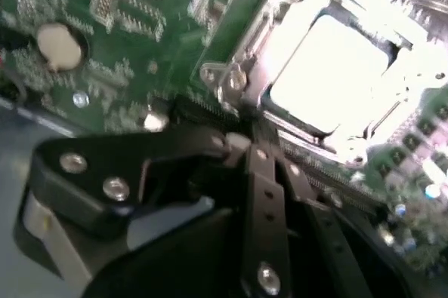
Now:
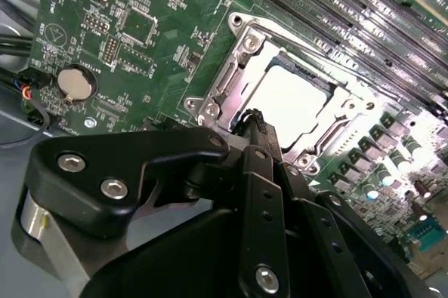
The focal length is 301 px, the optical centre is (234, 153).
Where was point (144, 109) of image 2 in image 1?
[149, 82]
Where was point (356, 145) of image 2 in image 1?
[415, 128]
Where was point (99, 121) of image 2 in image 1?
[92, 97]
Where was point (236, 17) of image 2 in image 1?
out of view
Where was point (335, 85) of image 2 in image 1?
[399, 45]
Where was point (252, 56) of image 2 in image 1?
[293, 6]
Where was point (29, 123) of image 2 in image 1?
[2, 98]
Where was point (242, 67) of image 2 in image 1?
[280, 21]
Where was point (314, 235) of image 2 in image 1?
on the gripper
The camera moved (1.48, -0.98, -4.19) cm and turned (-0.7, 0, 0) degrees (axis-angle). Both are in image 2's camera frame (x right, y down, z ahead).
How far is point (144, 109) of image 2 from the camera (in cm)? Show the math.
In image 1: (149, 82)
Lens distortion: small
Corrected for the turn = (149, 82) rotated by (0.7, 0, 0) degrees = (149, 78)
Disparity in y = 78 − 109 = -31 px
Pixels from centre = 78 − 153 = -75 px
Depth = (focal length × move down − pixels from centre × move ahead) / disparity = (301 × (-0.98) − (-75) × (-4.19)) / (-31) = (-294.98 − 314.25) / (-31) = -609.23 / (-31) = 19.7 cm
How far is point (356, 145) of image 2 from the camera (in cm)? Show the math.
In image 1: (415, 128)
Lens distortion: small
Corrected for the turn = (415, 128) rotated by (0.7, 0, 0) degrees = (415, 124)
Disparity in x = 415 − 356 = 59 px
Pixels from centre = 415 − 234 = 181 px
Depth = (focal length × move right − pixels from centre × move ahead) / disparity = (301 × 1.48 − 181 × (-4.19)) / 59 = (445.48 − (-758.39)) / 59 = 1203.87 / 59 = 20.4 cm
